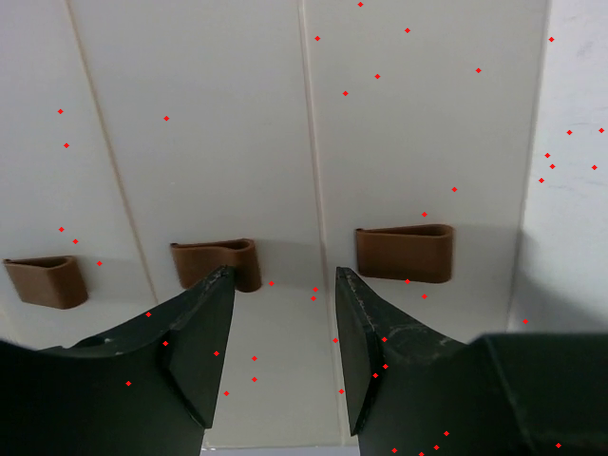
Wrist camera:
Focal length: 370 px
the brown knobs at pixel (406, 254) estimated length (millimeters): 35
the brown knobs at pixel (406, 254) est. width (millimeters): 21
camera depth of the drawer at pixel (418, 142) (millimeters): 131
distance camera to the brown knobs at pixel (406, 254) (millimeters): 141
